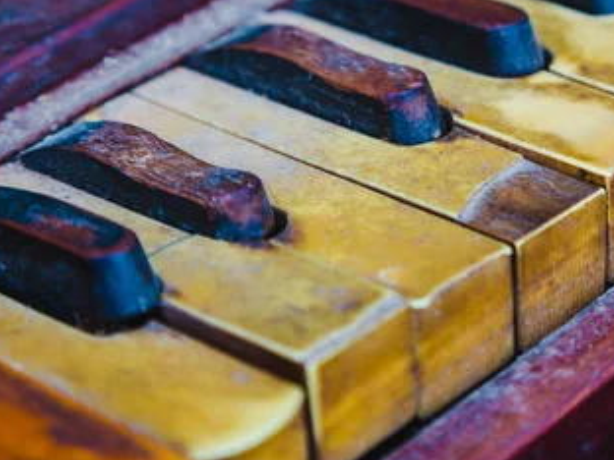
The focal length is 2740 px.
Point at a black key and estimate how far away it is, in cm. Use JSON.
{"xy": [158, 179], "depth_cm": 66.5}
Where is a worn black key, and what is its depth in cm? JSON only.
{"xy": [329, 83], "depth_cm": 70.6}
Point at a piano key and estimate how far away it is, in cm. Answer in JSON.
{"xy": [384, 254], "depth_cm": 64.7}
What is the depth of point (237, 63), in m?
0.728
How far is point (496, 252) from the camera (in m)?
0.648
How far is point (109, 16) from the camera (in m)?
0.753
